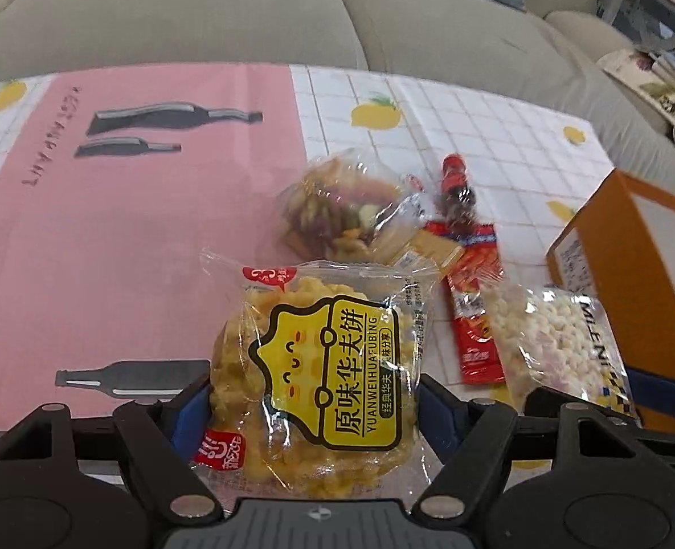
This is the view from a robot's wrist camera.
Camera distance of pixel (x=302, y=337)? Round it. 0.14 meters
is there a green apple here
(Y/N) N
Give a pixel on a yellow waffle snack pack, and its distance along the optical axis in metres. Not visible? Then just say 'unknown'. (x=316, y=380), 0.13 meters
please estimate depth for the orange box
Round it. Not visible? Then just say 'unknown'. 0.23 meters
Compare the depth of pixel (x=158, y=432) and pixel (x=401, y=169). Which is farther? Pixel (x=401, y=169)
